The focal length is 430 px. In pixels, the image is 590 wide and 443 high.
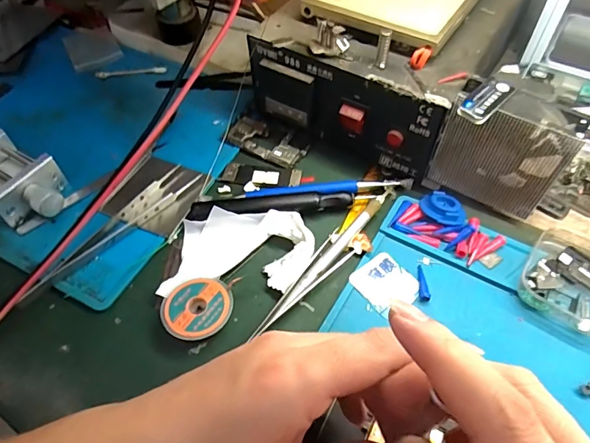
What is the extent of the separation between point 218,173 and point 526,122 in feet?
0.75

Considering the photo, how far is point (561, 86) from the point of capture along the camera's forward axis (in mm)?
419

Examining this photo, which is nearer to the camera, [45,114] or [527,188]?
[527,188]

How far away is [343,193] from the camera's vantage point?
0.33 metres

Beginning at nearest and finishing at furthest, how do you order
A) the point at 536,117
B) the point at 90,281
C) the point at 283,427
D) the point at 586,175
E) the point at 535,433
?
the point at 535,433 → the point at 283,427 → the point at 536,117 → the point at 90,281 → the point at 586,175

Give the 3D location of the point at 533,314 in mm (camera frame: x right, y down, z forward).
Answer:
(155, 60, 278)

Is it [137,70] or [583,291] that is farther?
[137,70]

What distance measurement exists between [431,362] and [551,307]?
19.0 cm

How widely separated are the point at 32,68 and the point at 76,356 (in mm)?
316

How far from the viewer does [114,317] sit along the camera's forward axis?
28.7 centimetres

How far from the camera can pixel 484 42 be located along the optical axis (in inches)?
12.45

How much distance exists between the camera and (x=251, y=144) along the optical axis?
1.224 ft

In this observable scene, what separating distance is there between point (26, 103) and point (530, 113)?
0.43 meters

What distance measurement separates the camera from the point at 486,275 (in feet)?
0.96

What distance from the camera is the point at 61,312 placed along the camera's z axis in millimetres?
288

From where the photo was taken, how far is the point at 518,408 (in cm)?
11.7

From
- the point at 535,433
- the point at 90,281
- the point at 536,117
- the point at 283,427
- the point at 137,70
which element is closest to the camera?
the point at 535,433

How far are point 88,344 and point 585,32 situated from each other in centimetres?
56.1

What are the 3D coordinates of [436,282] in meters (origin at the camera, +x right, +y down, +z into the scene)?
(0.097, 0.042, 0.293)

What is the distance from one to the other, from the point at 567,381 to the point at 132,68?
45.4 cm

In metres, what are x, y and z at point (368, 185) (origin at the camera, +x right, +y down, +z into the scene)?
(0.058, -0.029, 0.336)

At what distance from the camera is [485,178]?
12.28 inches

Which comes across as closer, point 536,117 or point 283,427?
point 283,427
